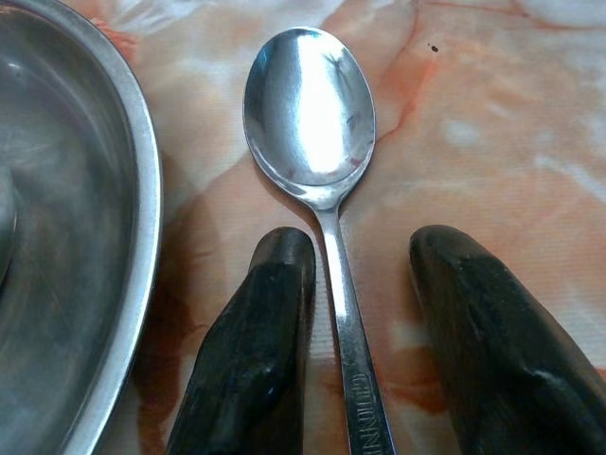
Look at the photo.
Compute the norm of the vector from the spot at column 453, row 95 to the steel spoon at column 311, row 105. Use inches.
about 2.0 in

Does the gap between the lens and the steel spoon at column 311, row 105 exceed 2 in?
yes

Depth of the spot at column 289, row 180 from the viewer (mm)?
about 108 mm

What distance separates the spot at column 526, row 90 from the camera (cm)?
about 12.7 cm

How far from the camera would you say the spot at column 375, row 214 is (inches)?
about 4.4 in

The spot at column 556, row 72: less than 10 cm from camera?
no

